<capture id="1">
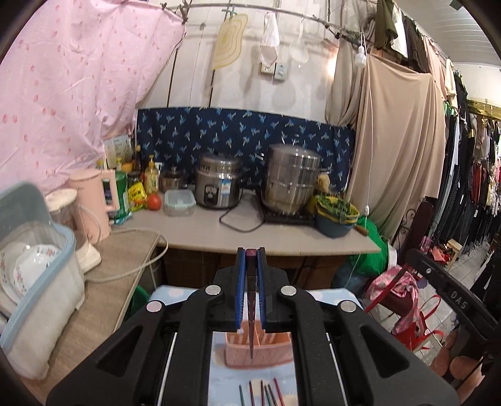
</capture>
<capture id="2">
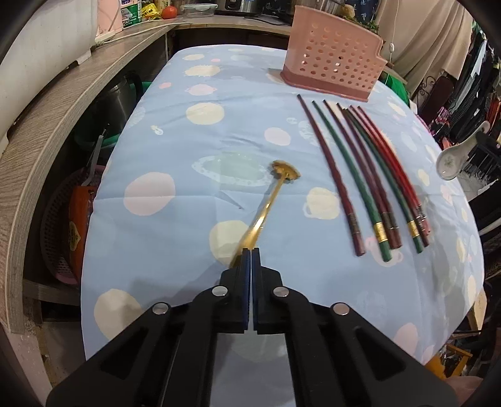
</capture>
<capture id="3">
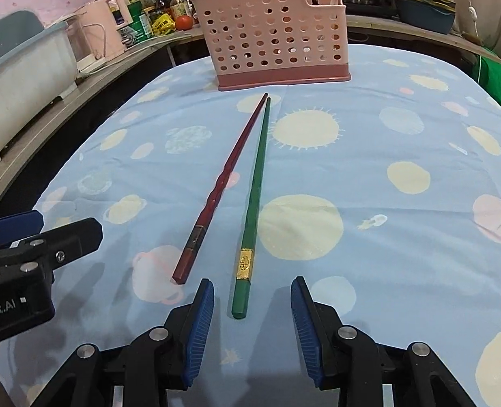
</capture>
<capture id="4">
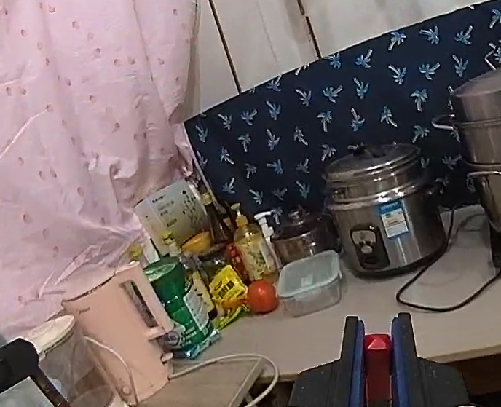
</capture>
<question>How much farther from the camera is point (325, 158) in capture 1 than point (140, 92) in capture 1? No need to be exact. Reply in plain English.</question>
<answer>Roughly 322 millimetres farther from the camera.</answer>
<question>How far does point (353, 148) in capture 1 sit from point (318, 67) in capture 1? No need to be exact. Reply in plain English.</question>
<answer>That's roughly 634 millimetres.</answer>
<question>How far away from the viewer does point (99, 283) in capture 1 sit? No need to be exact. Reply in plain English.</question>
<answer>Looks like 379 millimetres.</answer>
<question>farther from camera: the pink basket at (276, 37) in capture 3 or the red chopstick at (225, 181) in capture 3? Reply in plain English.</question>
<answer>The farther one is the pink basket.</answer>
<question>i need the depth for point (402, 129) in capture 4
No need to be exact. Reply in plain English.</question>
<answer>1115 millimetres, roughly.</answer>
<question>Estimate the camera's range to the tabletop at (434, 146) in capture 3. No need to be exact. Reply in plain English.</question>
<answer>173 millimetres from the camera.</answer>
